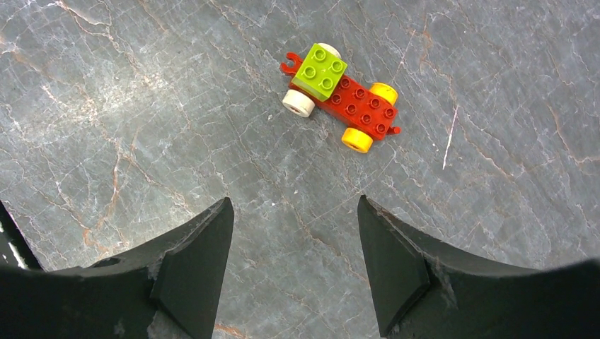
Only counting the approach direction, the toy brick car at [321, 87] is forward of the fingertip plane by 12 cm.
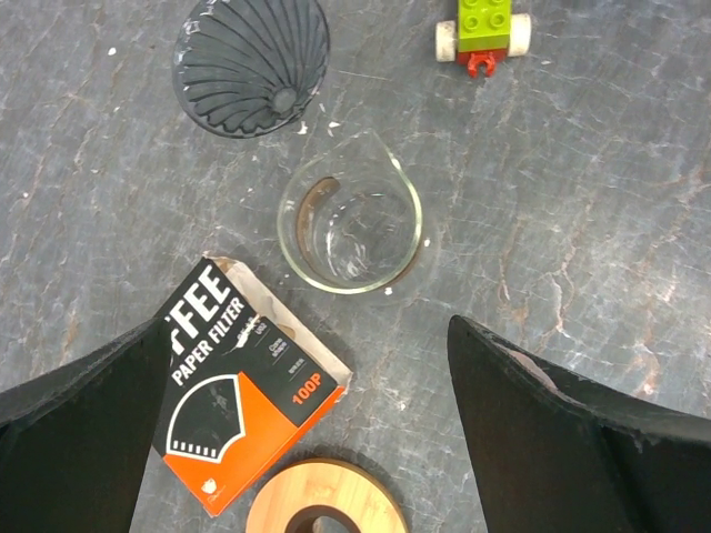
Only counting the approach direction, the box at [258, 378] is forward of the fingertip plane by 7 cm.
